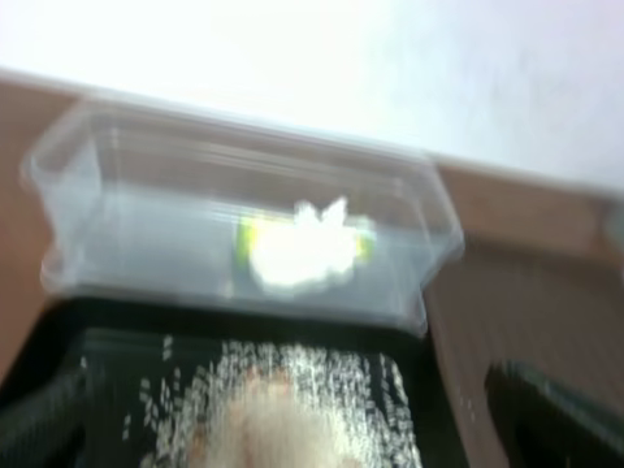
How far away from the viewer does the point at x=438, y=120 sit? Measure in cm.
It's roughly 61.6 cm from the lens.
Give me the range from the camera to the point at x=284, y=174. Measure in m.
About 0.411 m from the camera.
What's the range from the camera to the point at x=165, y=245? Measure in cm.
The camera is 31.7 cm from the point at x=165, y=245.
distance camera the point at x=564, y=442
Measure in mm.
It's roughly 67 mm from the lens.
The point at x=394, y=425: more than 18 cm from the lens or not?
Yes
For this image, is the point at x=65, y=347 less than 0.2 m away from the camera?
No
